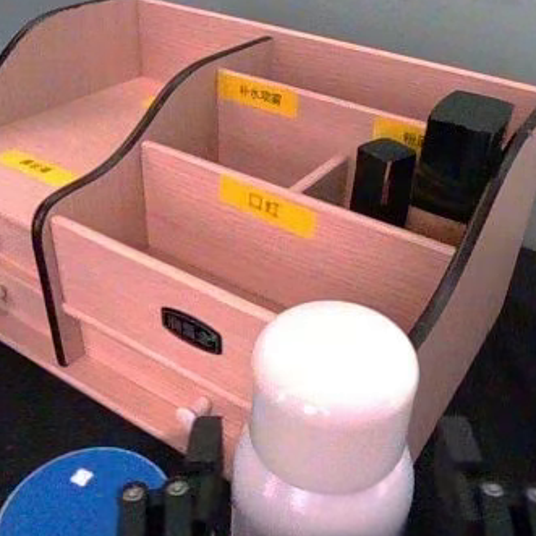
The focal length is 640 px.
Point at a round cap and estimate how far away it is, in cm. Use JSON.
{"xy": [334, 366], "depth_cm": 12.6}
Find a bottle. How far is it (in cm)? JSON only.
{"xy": [324, 463], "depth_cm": 12.7}
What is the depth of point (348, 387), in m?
0.12
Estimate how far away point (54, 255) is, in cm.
27.9
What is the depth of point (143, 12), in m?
0.41
